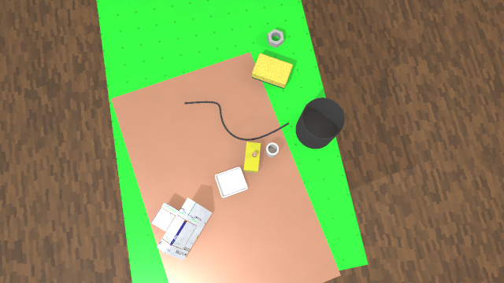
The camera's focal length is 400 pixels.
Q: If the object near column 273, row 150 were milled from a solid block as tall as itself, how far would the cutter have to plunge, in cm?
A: 3
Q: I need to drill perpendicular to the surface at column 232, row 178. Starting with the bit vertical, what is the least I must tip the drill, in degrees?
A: 0
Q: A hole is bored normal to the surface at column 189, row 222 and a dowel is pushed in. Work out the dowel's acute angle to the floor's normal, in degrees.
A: 60
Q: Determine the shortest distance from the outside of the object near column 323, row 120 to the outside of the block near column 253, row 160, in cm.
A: 9
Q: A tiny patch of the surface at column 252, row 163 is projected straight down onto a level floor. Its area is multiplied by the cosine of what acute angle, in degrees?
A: 0
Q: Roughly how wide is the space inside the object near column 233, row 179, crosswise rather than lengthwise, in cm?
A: 5
